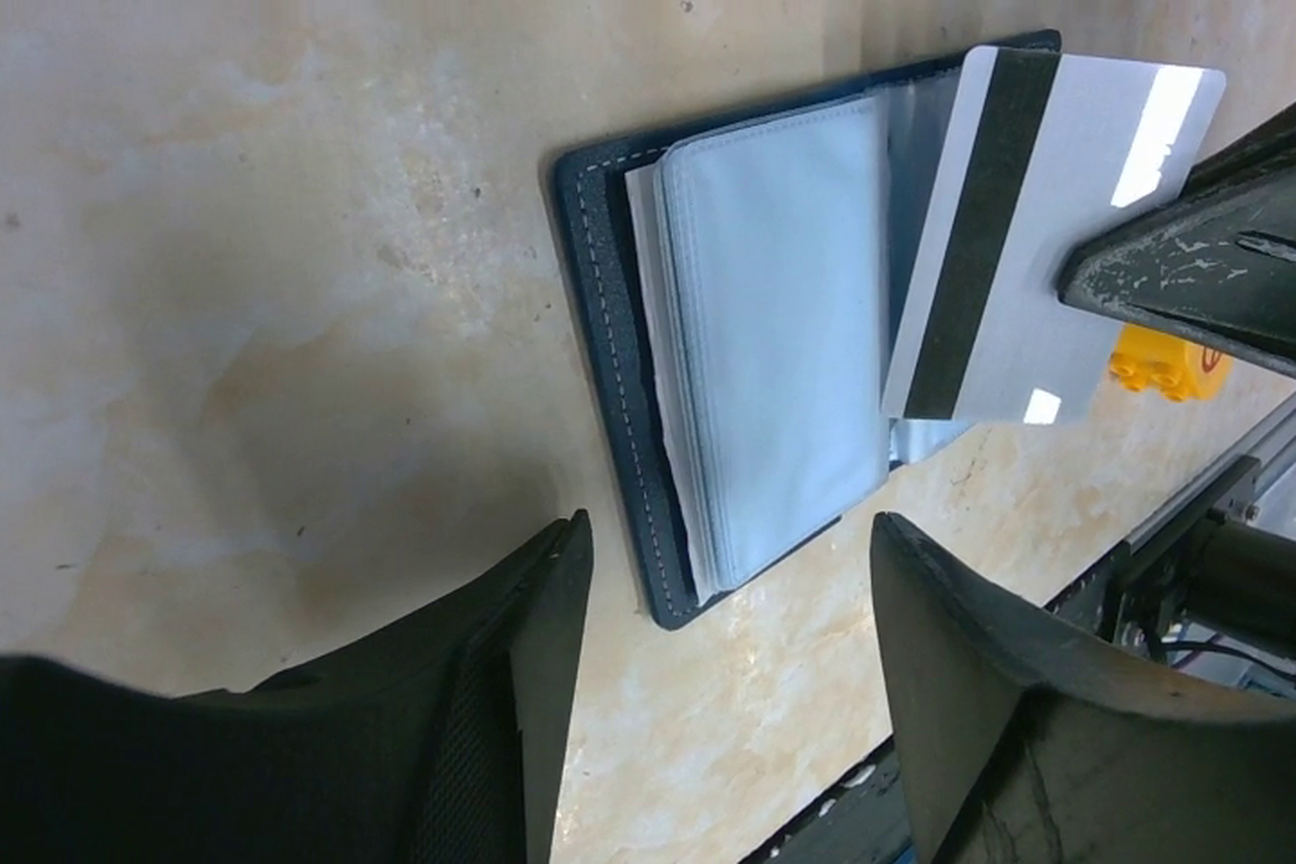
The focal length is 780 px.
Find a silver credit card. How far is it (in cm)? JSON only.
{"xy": [1052, 216], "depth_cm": 16.7}
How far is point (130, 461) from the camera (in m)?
0.10
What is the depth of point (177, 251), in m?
0.10
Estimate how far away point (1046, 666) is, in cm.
7.6
